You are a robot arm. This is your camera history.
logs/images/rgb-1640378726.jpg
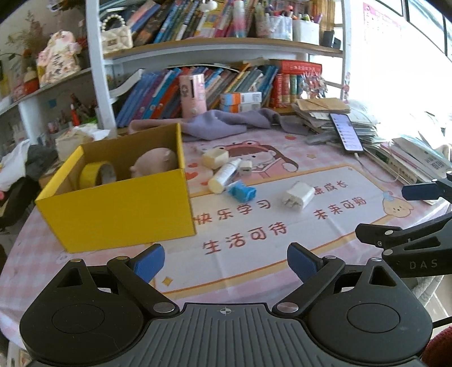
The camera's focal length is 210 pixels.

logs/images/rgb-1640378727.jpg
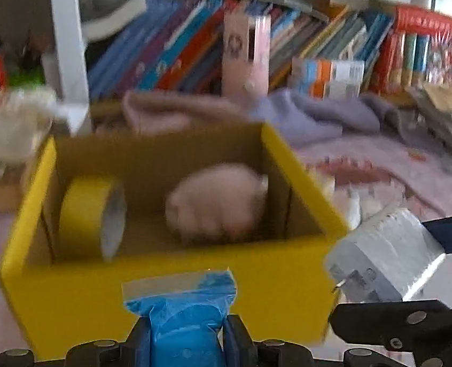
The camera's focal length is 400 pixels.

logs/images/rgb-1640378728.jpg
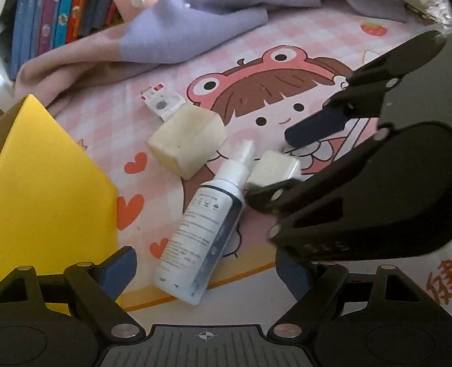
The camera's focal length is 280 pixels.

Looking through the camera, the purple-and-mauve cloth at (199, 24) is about 291 mm away.
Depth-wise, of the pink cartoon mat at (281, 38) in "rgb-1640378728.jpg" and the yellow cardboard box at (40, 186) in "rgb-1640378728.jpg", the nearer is the yellow cardboard box.
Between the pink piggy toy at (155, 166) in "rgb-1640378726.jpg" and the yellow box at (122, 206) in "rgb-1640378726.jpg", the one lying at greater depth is the pink piggy toy.
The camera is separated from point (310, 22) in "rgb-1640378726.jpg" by 531 mm.
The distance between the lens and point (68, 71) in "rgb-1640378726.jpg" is 446 mm.
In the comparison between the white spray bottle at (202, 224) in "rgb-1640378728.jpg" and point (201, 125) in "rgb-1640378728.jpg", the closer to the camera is the white spray bottle at (202, 224) in "rgb-1640378728.jpg".
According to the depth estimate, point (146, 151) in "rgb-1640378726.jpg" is 419 mm from the camera.
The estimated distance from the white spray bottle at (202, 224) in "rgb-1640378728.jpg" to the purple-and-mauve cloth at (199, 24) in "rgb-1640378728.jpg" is 252 mm.
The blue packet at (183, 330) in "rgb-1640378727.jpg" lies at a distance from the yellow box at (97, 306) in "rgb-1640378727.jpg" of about 138 mm.
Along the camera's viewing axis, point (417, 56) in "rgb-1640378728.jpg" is 112 mm out.
